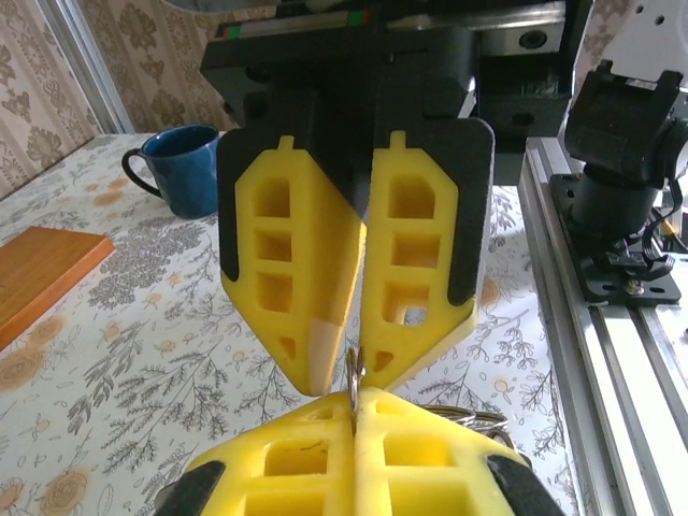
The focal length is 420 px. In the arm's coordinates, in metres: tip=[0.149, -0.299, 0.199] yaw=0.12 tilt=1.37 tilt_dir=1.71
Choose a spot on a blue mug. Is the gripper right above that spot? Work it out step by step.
Blue mug: pixel (189, 163)
Where the gripper would land: below the picture
Error right in the picture ~ -0.186 m
Error up in the picture ~ 0.371 m
Picture right, in the arm's axes = (cos(yaw), sin(yaw)) = (cos(0.12), sin(0.12)) = (0.993, 0.120)
Picture up, in the arm's axes = (-sin(yaw), cos(yaw)) = (-0.120, 0.993)
Move = error right * picture right + error up * picture up = -0.186 * (0.993, 0.120) + 0.371 * (-0.120, 0.993) = (-0.229, 0.346) m
New position = tip + move = (0.149, -0.299) + (-0.229, 0.346) = (-0.080, 0.047) m
Length of the move = sqrt((-0.229)**2 + 0.346**2) = 0.415 m
Lined up (within 0.02 m)? 0.415 >= 0.02, so no
